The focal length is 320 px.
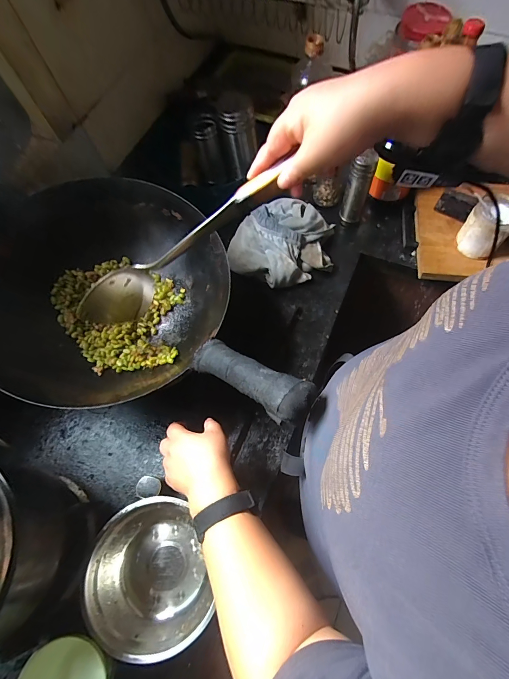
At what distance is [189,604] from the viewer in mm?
439

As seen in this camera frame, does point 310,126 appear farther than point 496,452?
Yes

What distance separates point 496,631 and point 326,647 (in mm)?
182

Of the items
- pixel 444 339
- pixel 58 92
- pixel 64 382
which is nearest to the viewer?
pixel 444 339

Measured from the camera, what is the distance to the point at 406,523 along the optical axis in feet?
0.422

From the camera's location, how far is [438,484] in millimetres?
130

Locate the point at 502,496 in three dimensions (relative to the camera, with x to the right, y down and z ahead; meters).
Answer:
(0.103, 0.065, 0.111)

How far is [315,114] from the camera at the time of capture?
0.301m

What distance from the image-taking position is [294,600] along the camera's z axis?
269 mm

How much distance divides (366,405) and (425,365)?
43mm

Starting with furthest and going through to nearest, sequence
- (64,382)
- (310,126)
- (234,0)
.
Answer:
(234,0), (64,382), (310,126)

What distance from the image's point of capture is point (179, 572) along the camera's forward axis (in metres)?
0.466

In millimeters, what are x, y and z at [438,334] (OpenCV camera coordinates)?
(114, -2, 182)

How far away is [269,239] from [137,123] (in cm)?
44.4

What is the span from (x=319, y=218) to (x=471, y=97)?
475 mm

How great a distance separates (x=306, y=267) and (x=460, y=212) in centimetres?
37.7

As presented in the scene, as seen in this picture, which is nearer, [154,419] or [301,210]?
[154,419]

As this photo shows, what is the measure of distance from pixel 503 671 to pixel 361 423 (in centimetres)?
11.5

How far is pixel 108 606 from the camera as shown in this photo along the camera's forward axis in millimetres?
431

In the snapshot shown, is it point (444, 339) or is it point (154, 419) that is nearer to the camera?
point (444, 339)

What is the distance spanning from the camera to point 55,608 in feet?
1.511

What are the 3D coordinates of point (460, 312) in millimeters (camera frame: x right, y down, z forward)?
(126, -15, 180)

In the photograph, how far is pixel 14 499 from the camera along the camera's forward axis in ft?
1.262
